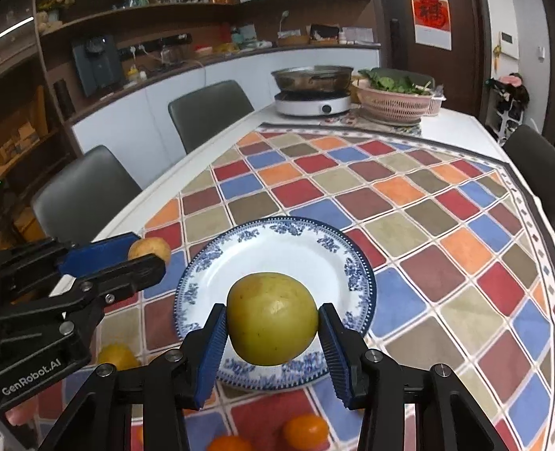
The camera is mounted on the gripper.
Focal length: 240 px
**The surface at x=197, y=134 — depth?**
79.1 cm

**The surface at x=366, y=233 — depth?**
30.2 cm

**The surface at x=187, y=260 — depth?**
31.1 cm

